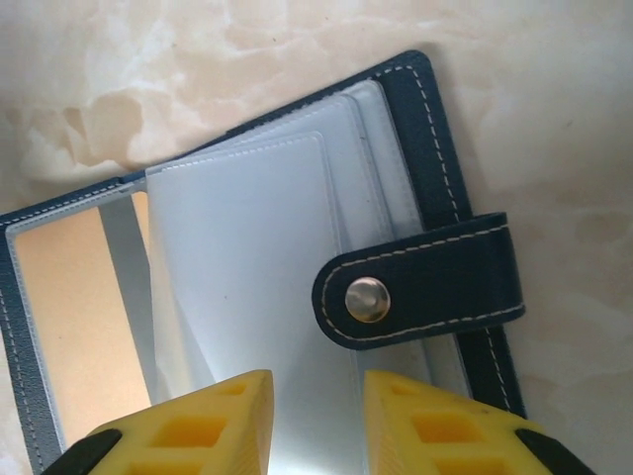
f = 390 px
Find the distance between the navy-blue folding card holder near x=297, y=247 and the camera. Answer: around 0.103 meters
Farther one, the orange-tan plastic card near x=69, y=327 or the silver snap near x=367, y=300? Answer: the orange-tan plastic card
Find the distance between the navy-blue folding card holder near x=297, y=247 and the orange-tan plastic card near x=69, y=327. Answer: around 0.086 meters
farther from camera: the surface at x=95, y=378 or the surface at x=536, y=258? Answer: the surface at x=95, y=378
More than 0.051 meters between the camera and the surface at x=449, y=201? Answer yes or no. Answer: yes
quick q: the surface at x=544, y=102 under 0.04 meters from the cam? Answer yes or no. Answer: no
